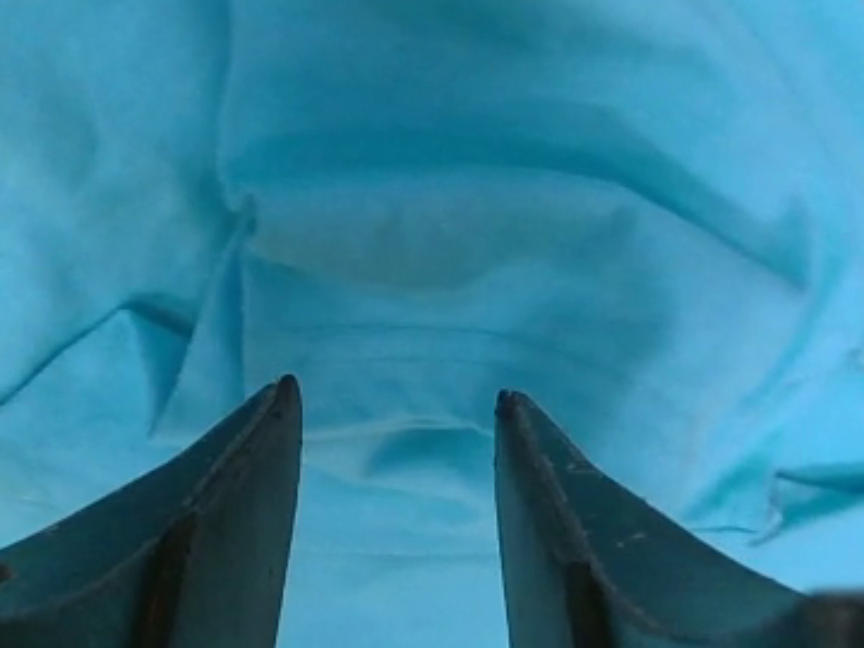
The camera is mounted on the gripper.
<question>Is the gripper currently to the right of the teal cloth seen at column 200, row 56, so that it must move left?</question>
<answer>yes</answer>
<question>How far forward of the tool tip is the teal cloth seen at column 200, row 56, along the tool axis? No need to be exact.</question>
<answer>0.05 m</answer>
